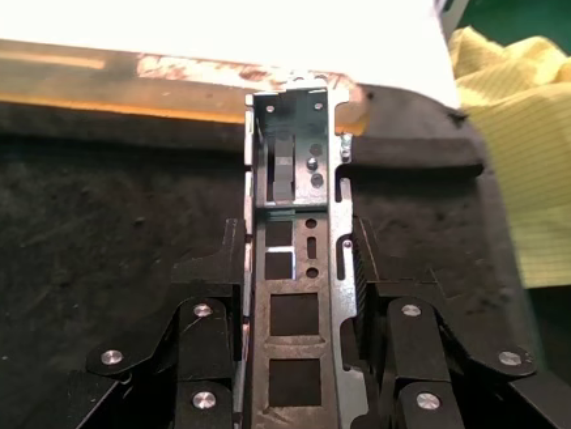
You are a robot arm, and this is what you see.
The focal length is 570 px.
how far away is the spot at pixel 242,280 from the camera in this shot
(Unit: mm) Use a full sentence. Along the camera's viewing axis, the spot at pixel 242,280 is 129mm out.
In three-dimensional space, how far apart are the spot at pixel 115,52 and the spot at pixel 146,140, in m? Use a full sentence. The spot at pixel 115,52 and the spot at pixel 146,140 are 0.068m apart.
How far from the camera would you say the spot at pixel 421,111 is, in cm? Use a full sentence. Measured from the camera, the spot at pixel 421,111 is 35.1cm away.
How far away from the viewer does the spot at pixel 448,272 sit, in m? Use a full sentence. The camera sees the spot at pixel 448,272 at a depth of 0.280m.
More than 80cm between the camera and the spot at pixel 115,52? no
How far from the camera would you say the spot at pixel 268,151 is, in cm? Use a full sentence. Along the camera's viewing axis, the spot at pixel 268,151 is 17.1cm out.
